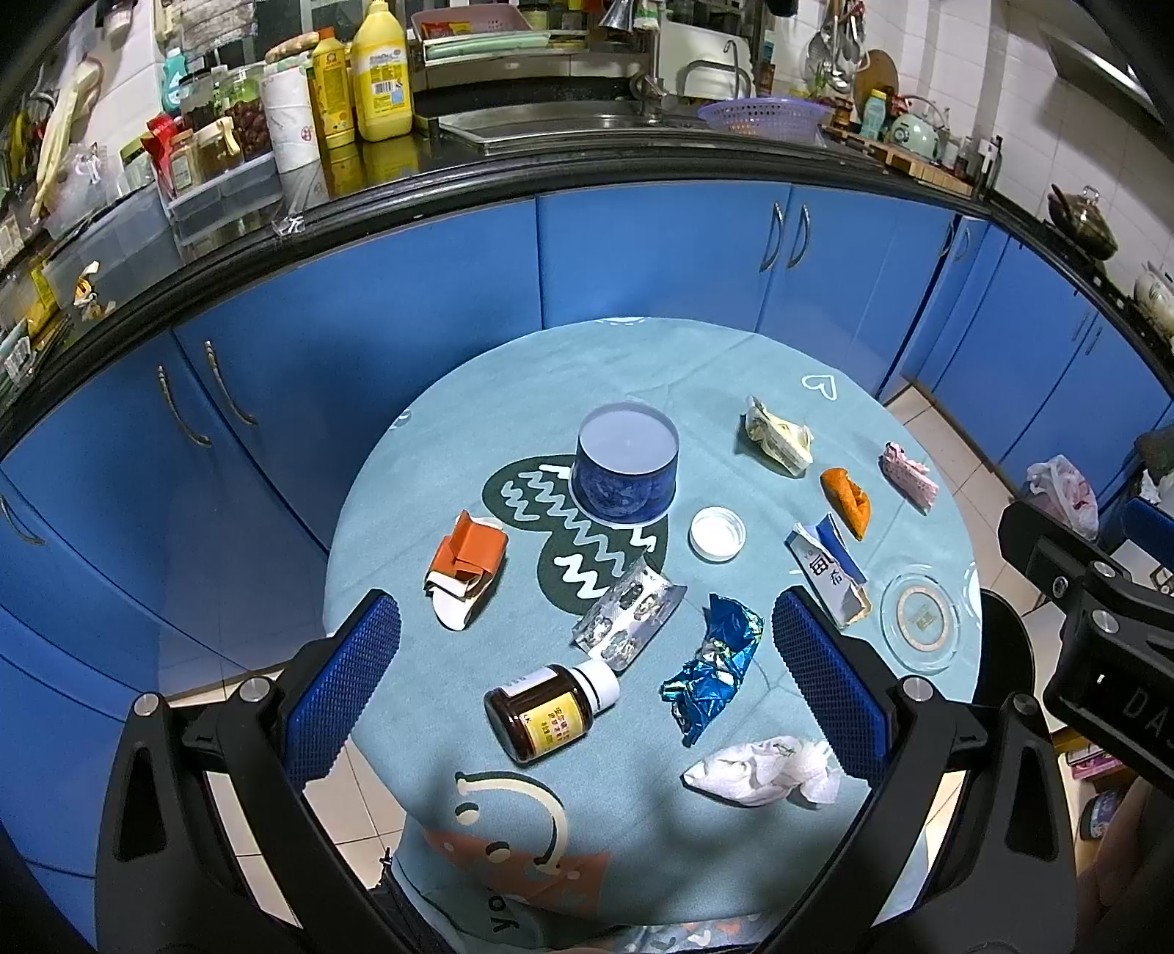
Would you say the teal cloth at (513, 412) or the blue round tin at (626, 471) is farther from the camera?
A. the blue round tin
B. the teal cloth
B
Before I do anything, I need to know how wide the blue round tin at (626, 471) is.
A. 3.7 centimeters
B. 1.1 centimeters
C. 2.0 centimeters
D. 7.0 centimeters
D
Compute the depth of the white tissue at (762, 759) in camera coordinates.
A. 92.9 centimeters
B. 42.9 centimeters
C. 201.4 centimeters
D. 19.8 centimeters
D
